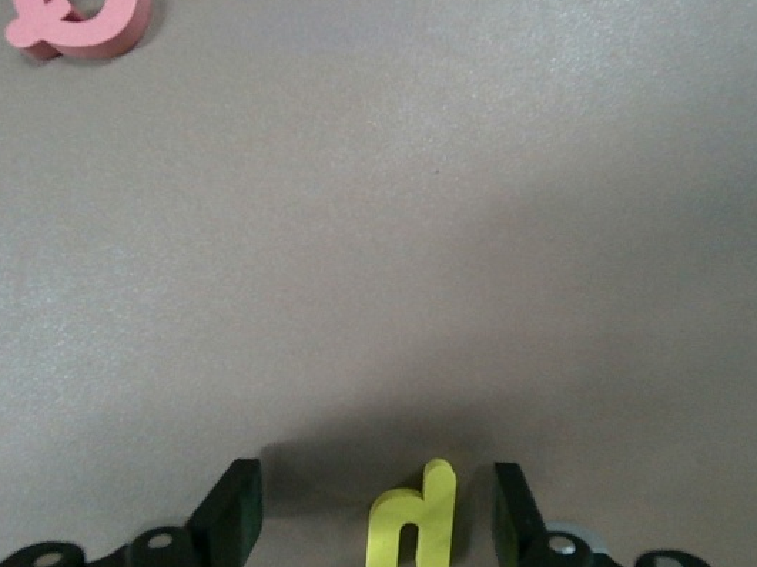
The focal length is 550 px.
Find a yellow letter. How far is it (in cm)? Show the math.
Position in the image: (398, 507)
Edge pixels: (370, 517), (452, 523)
Size in the image = sqrt((452 - 370)^2 + (523 - 517)^2) = 82 px
True size ≈ 2.2 cm
Distance = focal length * true size / size in the image = 550 * 2.2 / 82 = 14.8 cm
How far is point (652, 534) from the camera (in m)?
0.159
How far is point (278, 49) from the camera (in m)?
0.152
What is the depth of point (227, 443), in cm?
15.4
